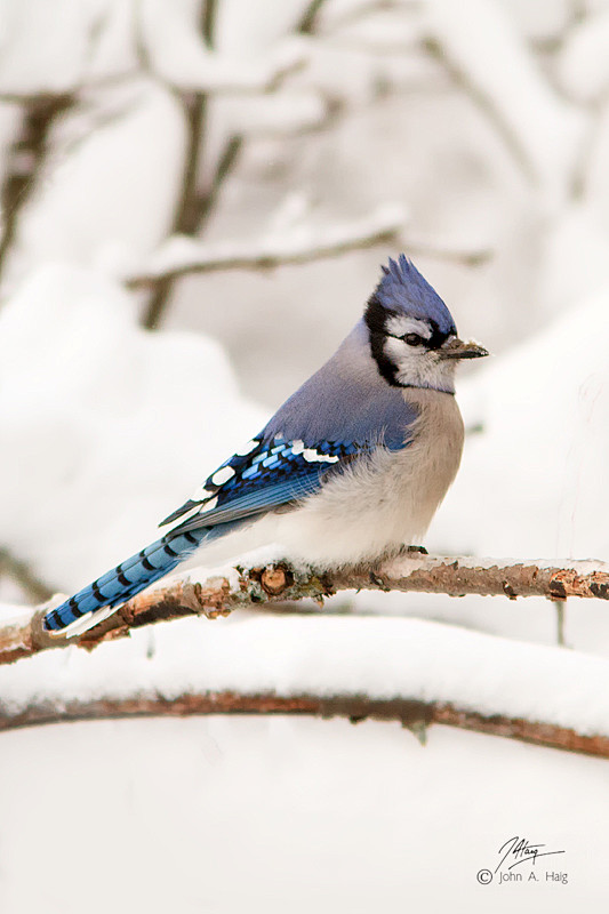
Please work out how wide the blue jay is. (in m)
It measures about 0.085 m.
